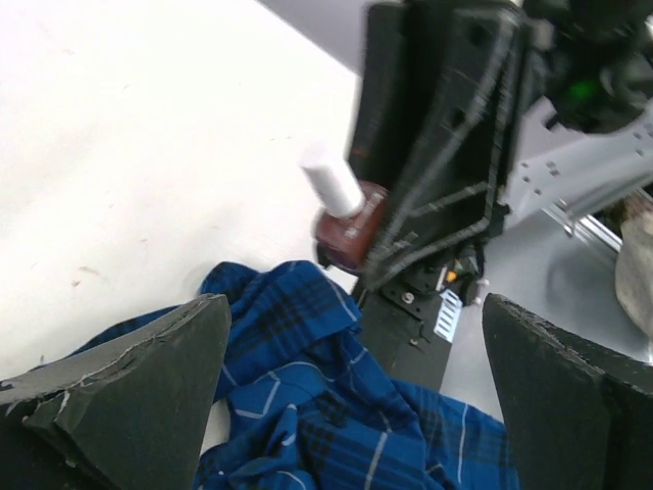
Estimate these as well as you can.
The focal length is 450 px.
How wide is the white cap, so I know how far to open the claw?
1.6 centimeters
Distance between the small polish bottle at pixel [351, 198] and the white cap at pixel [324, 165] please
2.2 centimeters
